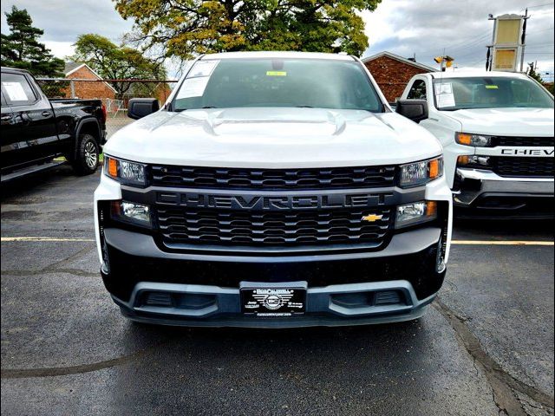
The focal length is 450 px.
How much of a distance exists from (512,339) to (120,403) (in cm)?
222

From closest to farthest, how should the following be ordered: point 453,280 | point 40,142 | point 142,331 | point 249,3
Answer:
point 142,331 < point 453,280 < point 40,142 < point 249,3

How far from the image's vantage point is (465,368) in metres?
2.44

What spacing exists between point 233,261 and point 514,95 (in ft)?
17.8

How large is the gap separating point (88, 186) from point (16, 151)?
61.3 inches

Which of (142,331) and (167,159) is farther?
(142,331)

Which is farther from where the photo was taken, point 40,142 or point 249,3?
point 249,3

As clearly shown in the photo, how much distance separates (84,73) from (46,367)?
4560cm

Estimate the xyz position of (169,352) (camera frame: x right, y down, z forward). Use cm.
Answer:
(-62, 83, 258)

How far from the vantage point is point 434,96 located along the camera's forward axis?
6230 millimetres

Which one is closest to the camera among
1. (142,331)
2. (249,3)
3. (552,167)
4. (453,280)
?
(552,167)

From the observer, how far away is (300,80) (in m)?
3.57

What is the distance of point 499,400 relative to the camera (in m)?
2.14

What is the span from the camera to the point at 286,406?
2148mm

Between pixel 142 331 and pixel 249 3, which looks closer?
pixel 142 331

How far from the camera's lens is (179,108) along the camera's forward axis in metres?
3.33

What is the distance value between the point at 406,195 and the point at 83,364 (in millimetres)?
1925

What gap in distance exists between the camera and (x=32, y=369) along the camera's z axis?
205cm

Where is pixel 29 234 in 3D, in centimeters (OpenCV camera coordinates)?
(-266, 28, 481)

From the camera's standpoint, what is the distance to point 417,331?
282 cm

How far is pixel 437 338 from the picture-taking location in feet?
9.01

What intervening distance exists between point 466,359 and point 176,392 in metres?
1.60

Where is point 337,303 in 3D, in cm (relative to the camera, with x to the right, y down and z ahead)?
(29, 46, 216)
